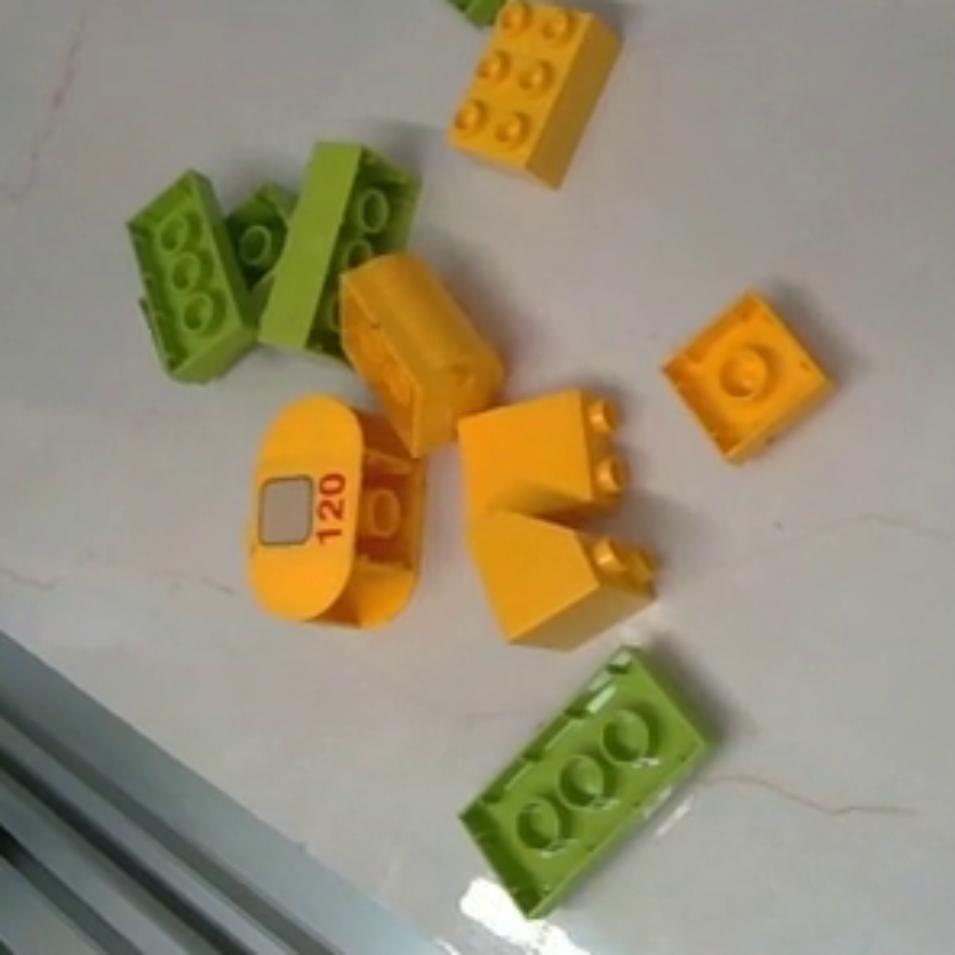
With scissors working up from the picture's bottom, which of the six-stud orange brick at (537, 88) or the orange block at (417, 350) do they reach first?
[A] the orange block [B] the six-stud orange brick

[A]

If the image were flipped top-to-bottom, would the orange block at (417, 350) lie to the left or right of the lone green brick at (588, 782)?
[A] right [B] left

[B]

